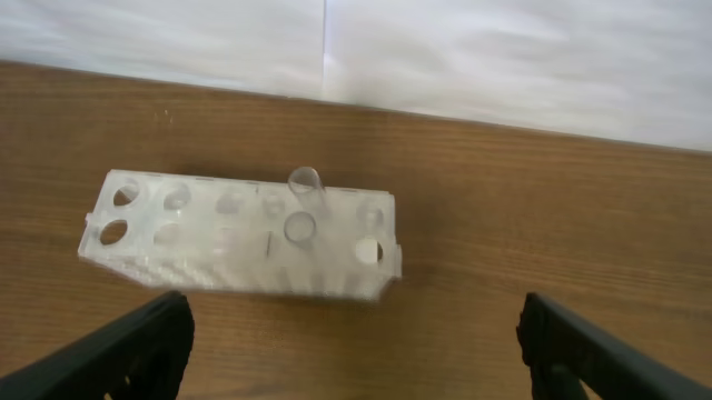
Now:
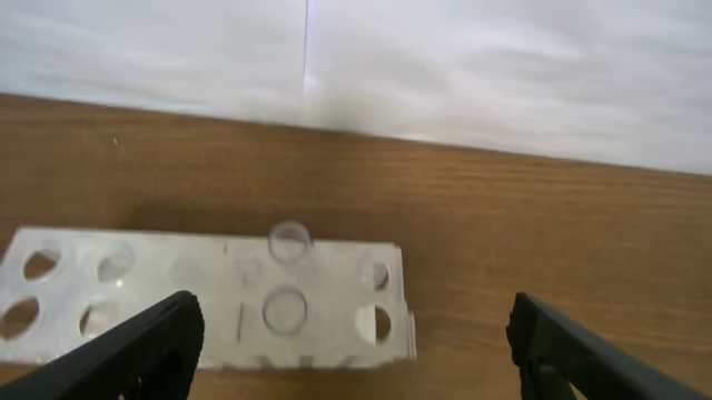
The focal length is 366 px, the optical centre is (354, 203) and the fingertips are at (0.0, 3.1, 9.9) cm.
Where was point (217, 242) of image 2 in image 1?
[251, 185]
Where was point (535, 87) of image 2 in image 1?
[527, 66]
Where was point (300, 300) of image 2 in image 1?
[310, 220]
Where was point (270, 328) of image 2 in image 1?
[289, 239]
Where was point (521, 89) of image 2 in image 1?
[514, 68]
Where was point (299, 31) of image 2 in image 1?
[319, 19]
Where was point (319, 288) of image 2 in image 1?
[328, 221]
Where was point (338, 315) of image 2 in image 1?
[342, 241]
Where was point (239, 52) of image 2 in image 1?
[268, 36]
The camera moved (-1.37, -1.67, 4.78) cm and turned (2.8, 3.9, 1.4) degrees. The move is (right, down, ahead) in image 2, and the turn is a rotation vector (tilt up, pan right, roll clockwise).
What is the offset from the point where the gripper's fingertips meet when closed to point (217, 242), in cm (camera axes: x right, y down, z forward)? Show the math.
Match in image 1: (251, 185)
Lens distortion: small
With the camera's turn undone = (251, 185) rotated by (-2.8, -3.9, -1.4) degrees = (223, 206)
Shift in y = 206 − 242 = -36 px
Pixels from centre = 206 − 203 = 3 px
Depth = (focal length × move down − pixels from centre × move ahead) ÷ shift = (366 × (-1.67) − 3 × 4.78) ÷ (-36) = (-611.22 − 14.34) ÷ (-36) = -625.56 ÷ (-36) = 17.4 cm
Right of the camera = (x − centre x) × depth ÷ focal length = (217 − 354) × 17.4 ÷ 366 = -6.5 cm
Down from the camera = (y − centre y) × depth ÷ focal length = (242 − 203) × 17.4 ÷ 366 = 1.9 cm
Offset = (right, down, depth) − fingertips = (-6.5, 1.9, 17.4) − (0.0, 3.1, 9.9) = (-6.5, -1.2, 7.5) cm
If I closed now, would that point be between the fingertips? no
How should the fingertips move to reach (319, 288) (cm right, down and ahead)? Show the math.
Match in image 1: (328, 221)
Lens distortion: small
With the camera's turn undone = (328, 221) rotated by (-2.8, -3.9, -1.4) degrees = (303, 240)
Shift in y = 240 − 288 = -48 px
Pixels from centre = 240 − 203 = 37 px
Depth = (focal length × move down − pixels from centre × move ahead) ÷ shift = (366 × (-1.67) − 37 × 4.78) ÷ (-48) = (-611.22 − 176.86) ÷ (-48) = -788.08 ÷ (-48) = 16.4 cm
Right of the camera = (x − centre x) × depth ÷ focal length = (319 − 354) × 16.4 ÷ 366 = -1.6 cm
Down from the camera = (y − centre y) × depth ÷ focal length = (288 − 203) × 16.4 ÷ 366 = 3.8 cm
Offset = (right, down, depth) − fingertips = (-1.6, 3.8, 16.4) − (0.0, 3.1, 9.9) = (-1.6, 0.7, 6.5) cm
If I closed now, would that point be between the fingertips? no
